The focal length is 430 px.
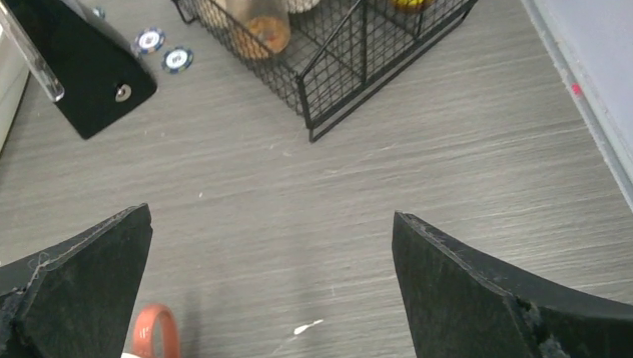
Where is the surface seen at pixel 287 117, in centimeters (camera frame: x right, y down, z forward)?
(-3.1, -6.6, 45.9)

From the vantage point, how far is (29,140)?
48.1cm

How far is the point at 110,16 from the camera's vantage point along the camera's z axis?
0.558 meters

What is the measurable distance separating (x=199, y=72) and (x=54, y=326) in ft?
1.478

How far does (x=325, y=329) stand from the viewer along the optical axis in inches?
14.37

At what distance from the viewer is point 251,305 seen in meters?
0.378

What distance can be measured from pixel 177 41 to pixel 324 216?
298mm

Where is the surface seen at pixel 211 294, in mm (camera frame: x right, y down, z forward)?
(-95, 104, 385)

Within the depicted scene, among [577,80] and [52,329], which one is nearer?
[52,329]

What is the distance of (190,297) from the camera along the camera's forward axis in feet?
1.266

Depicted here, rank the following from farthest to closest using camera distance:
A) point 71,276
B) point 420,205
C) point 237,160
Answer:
point 237,160 > point 420,205 > point 71,276

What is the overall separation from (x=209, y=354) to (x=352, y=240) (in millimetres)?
158

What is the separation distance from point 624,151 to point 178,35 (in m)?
0.488

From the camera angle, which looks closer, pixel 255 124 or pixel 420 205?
pixel 420 205

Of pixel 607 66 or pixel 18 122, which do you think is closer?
pixel 607 66

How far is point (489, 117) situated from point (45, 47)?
429mm

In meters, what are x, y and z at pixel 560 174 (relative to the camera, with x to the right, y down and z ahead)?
(0.216, -0.004, 0.405)

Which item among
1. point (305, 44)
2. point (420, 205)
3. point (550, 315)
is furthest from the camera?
point (305, 44)

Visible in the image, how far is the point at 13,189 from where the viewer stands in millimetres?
454

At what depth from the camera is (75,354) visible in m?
0.093

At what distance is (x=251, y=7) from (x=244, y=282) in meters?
0.254

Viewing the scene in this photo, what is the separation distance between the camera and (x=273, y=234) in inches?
15.93

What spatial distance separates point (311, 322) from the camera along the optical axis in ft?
1.207
